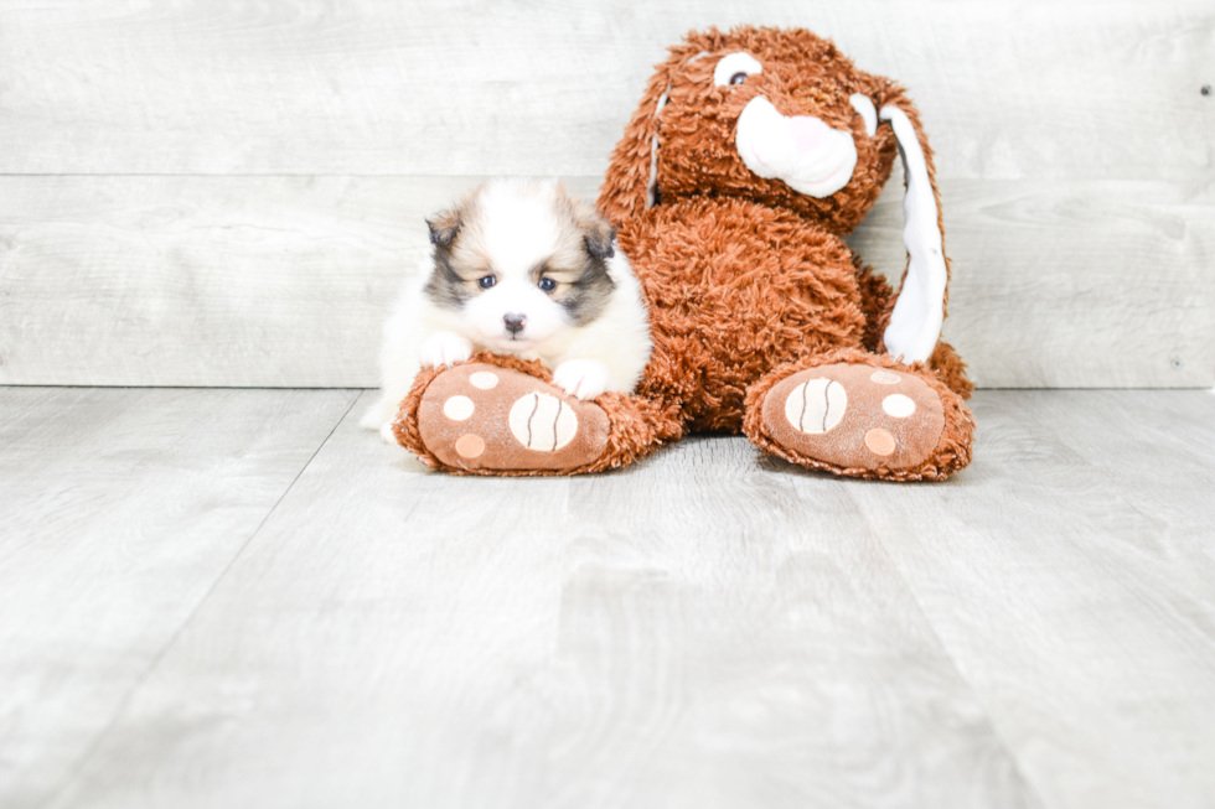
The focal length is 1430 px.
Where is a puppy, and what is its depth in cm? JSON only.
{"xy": [518, 295], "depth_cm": 119.2}
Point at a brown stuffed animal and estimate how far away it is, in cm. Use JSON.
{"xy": [745, 285], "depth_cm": 129.8}
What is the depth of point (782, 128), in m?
1.275
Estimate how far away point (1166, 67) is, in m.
1.477
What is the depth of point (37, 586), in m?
0.992
